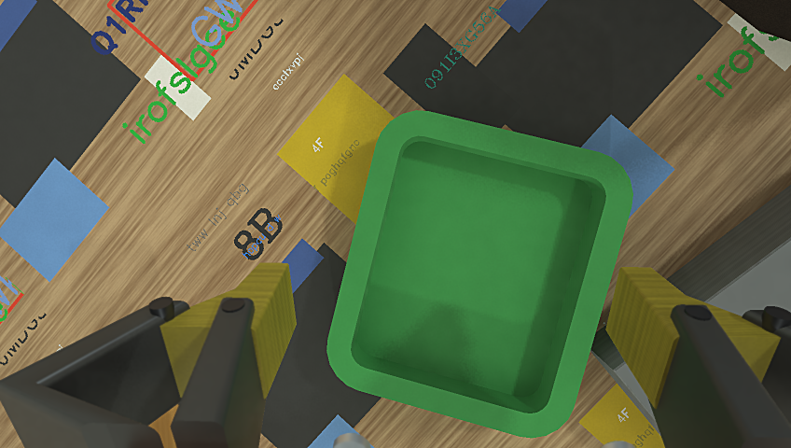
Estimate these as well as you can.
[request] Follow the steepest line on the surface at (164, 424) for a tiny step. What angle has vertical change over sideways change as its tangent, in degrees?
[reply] 90
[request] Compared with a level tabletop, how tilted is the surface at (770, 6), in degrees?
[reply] 90
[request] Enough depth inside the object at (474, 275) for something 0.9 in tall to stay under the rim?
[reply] No
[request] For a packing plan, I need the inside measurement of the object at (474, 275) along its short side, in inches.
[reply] 2.8
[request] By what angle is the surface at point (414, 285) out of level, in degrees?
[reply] 0
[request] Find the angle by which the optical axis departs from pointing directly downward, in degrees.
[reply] 5
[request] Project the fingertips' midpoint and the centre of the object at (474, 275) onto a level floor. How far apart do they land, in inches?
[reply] 0.4
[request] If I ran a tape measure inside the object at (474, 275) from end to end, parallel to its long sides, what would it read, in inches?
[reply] 3.2
